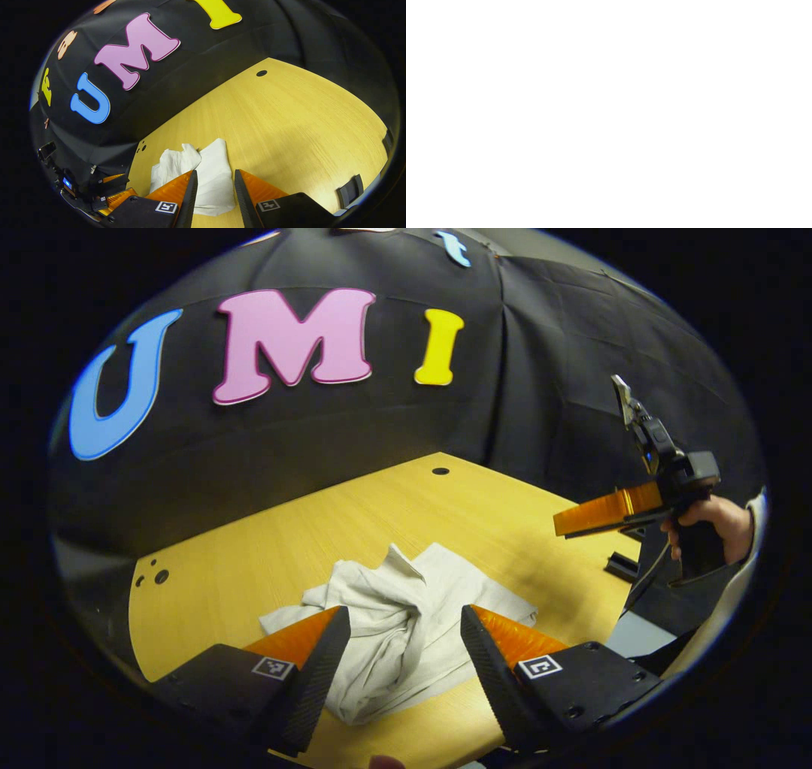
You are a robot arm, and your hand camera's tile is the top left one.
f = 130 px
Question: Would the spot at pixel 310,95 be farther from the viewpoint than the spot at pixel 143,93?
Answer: no

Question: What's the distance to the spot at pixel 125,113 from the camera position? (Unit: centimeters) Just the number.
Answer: 64.6

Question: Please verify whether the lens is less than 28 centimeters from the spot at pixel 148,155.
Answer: no

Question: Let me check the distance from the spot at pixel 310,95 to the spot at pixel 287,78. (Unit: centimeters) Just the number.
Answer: 15.1

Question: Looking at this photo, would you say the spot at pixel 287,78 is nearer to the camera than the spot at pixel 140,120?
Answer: yes

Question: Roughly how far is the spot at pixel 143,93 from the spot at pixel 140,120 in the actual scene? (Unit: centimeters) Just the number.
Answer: 22.0

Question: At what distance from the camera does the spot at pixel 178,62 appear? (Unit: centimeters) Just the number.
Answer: 53.3

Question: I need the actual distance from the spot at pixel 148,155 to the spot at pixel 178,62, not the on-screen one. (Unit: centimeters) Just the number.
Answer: 59.4

